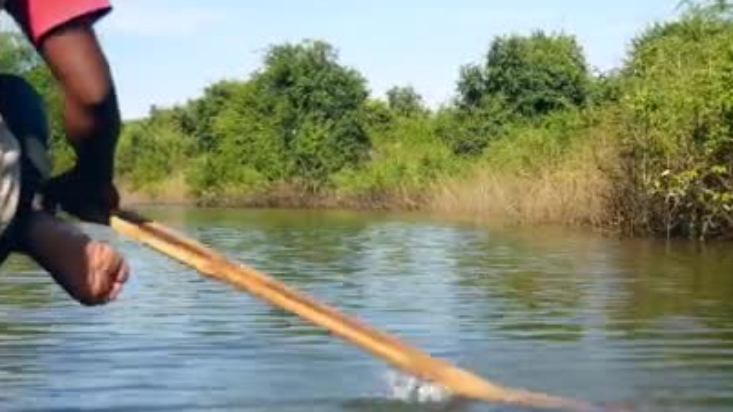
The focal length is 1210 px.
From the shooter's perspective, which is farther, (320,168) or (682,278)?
(320,168)

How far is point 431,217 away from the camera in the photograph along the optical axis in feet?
99.6

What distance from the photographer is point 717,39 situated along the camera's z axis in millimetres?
18312

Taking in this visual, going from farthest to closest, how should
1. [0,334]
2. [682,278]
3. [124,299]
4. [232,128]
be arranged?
1. [232,128]
2. [682,278]
3. [124,299]
4. [0,334]

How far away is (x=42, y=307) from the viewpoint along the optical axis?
354 inches

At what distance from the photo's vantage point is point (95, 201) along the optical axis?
315 centimetres

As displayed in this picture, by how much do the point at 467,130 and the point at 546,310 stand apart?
3565 cm

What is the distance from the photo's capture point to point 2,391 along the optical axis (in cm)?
547

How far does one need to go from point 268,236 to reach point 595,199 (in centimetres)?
608

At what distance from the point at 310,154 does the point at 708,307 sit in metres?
40.1

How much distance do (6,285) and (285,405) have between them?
21.1 ft

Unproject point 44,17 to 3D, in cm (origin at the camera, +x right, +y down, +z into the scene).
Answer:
(-67, -39, 251)

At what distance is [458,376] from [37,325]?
13.0ft

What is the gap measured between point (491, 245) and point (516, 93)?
90.7ft

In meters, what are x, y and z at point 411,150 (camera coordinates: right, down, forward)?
(1.62, -2.02, 43.71)

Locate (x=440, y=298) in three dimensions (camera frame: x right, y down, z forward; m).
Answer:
(0.61, 0.76, 9.90)

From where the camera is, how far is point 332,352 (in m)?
6.64

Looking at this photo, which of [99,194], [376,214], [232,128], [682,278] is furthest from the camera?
[232,128]

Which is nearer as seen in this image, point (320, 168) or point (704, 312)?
point (704, 312)

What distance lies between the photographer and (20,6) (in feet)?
8.37

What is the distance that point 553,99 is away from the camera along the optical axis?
4443 centimetres

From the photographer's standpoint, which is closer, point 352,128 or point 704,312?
point 704,312

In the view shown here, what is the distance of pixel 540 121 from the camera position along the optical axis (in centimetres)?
4318
